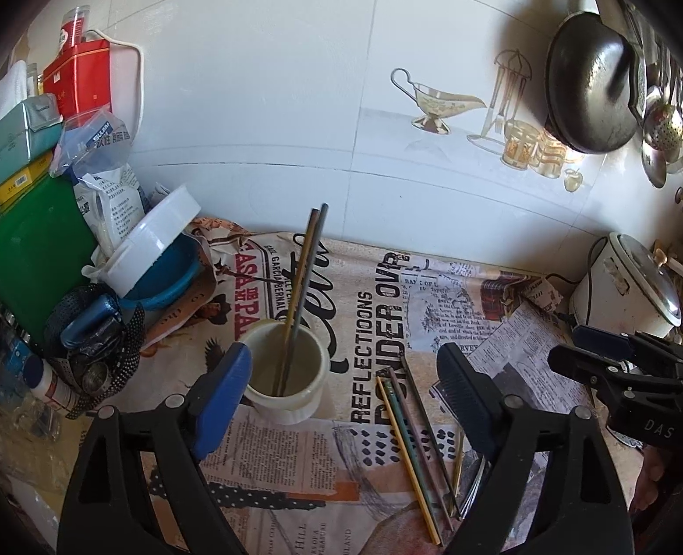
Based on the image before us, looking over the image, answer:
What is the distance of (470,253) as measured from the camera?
1.441 feet

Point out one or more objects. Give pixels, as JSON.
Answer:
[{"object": "cup", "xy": [291, 410]}]

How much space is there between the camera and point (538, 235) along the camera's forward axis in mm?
396

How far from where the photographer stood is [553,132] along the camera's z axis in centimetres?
26.5

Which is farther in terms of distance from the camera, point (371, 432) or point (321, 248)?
point (321, 248)

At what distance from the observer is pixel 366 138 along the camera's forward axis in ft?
1.062

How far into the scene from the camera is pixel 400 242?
1.434ft

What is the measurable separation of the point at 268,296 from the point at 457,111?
0.379 m

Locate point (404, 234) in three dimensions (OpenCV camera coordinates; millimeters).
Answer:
(102, -70, 426)

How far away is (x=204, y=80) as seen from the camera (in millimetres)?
261

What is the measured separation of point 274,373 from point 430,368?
0.207 meters

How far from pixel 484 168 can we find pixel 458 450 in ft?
1.259

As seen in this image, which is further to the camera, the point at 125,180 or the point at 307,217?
the point at 307,217

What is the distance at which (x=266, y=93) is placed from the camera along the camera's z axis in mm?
282

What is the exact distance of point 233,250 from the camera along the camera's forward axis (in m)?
0.417

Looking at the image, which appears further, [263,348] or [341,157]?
[341,157]

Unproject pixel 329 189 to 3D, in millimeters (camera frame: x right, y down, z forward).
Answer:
(-18, -128, 381)

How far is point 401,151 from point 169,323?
0.393 m
